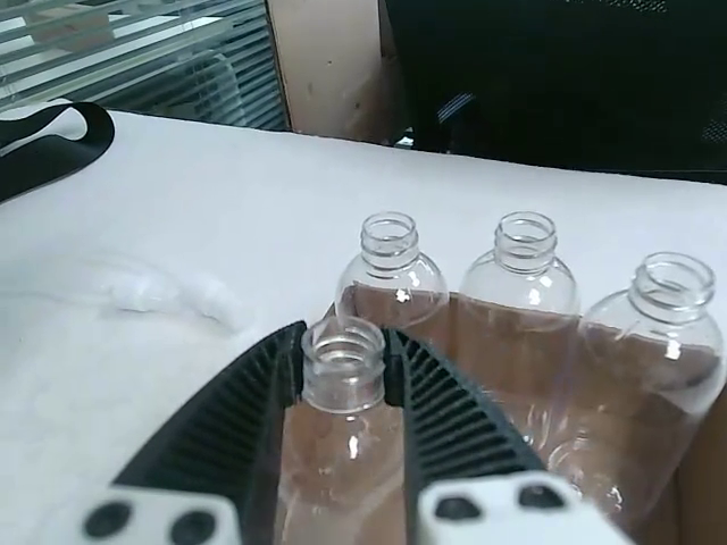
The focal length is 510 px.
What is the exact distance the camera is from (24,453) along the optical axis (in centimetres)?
24.8

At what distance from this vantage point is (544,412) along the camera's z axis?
0.227m

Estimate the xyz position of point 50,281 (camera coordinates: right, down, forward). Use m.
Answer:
(-0.224, 0.006, 0.356)

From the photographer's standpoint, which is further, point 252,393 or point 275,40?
point 275,40

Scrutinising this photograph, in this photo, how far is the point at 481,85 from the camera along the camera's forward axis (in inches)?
22.29

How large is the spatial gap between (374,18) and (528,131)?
88.0cm

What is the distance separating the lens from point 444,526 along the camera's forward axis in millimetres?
72

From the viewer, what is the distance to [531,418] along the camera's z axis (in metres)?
0.227

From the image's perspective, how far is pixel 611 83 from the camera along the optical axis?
0.500m

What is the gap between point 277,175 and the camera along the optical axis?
450 mm

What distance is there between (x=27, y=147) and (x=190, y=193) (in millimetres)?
158

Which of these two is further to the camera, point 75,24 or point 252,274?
point 75,24

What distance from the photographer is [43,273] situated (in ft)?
1.190

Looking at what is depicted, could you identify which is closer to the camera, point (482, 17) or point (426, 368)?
point (426, 368)

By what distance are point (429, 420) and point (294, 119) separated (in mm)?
1068

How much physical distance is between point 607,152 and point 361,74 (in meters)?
0.874

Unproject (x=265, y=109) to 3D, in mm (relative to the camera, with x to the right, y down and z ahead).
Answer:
(-224, -334, 1050)

